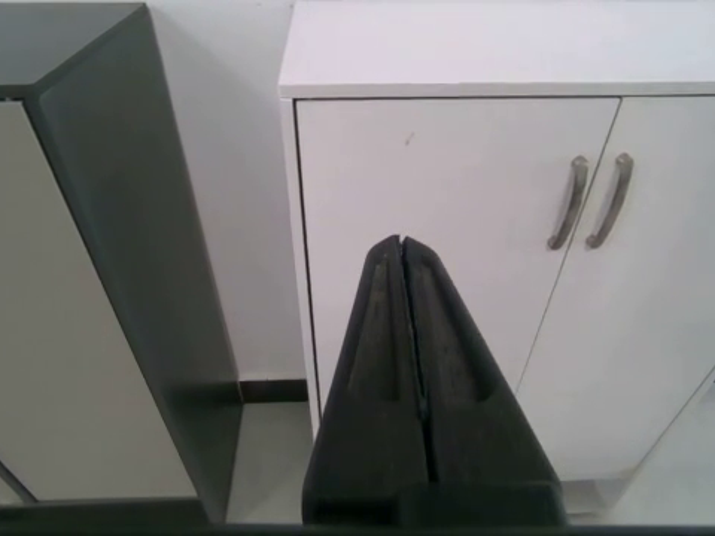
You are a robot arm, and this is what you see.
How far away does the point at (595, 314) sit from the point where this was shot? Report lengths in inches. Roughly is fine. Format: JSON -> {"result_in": 18}
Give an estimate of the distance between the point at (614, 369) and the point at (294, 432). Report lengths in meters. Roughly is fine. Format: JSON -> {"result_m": 0.58}
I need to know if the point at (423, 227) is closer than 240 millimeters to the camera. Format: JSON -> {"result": false}
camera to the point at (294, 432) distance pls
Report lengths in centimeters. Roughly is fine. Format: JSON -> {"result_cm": 90}
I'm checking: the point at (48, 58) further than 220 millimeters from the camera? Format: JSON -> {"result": true}
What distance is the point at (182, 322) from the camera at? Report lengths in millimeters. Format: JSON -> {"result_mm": 601}
